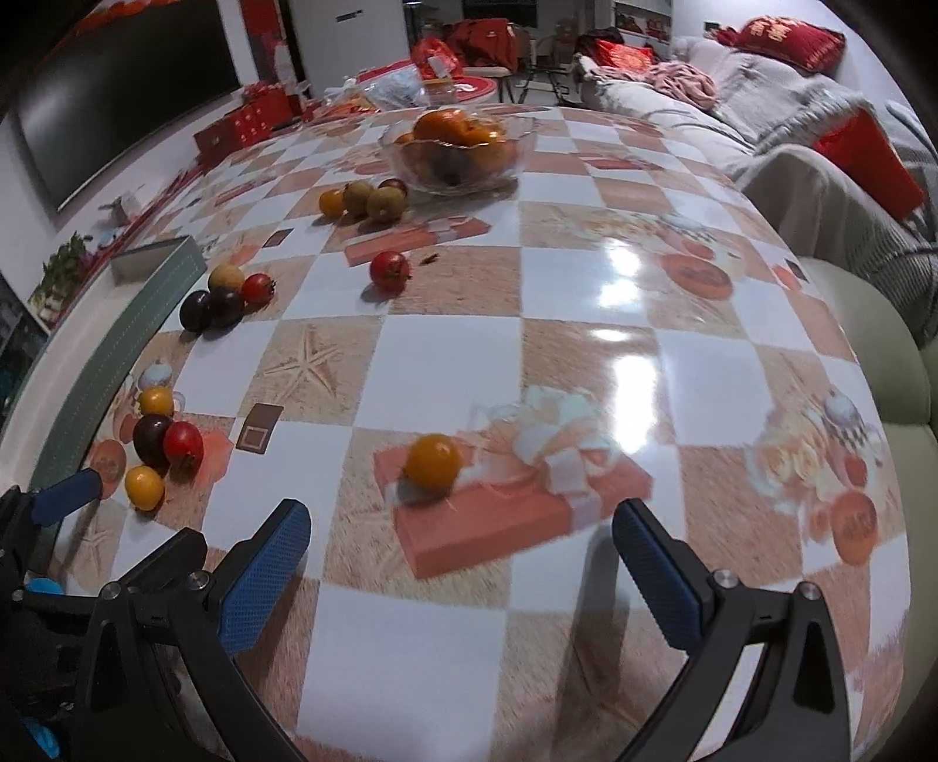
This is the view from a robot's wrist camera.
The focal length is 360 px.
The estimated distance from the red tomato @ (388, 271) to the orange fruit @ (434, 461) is 4.2 inches.
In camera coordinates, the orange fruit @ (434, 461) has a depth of 4.6 inches.
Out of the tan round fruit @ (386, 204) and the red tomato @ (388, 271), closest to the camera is the red tomato.
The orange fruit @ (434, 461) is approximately 0.7 inches in width.
